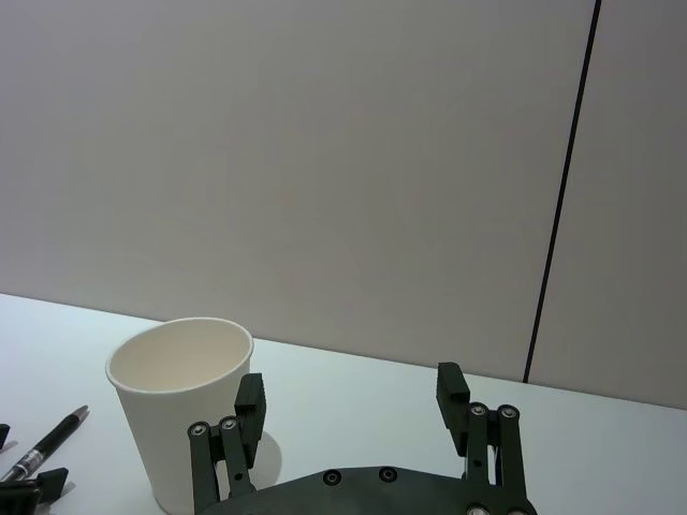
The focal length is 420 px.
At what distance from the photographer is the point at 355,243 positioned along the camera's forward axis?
0.42 m

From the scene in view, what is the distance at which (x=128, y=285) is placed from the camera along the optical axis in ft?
1.74

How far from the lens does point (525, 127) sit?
341mm

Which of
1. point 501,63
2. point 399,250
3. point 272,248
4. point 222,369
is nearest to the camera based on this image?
point 222,369

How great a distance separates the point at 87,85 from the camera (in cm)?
44.3

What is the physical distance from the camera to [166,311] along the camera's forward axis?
525 mm

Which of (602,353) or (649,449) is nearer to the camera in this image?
(649,449)

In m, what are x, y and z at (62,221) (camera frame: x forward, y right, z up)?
(0.521, -0.347, 0.046)

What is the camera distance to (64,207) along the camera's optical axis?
20.16 inches

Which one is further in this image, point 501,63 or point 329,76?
point 329,76

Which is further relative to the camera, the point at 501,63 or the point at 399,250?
the point at 399,250

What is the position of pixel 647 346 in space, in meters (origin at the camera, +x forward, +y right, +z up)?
(0.376, 0.275, -0.079)

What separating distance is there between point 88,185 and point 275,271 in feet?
0.81

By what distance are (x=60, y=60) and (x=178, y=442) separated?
0.42m

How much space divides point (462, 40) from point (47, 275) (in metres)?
0.58

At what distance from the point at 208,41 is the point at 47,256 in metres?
0.37

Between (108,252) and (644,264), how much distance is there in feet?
1.86

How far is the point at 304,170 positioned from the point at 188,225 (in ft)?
0.51

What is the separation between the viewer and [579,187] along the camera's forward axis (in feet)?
1.13

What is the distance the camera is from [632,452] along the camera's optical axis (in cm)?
34.5

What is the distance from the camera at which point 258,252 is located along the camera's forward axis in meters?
0.46

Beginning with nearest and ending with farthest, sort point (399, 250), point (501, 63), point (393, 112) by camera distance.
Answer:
point (501, 63) → point (393, 112) → point (399, 250)

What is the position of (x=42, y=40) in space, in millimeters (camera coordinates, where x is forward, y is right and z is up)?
(438, -313, 228)
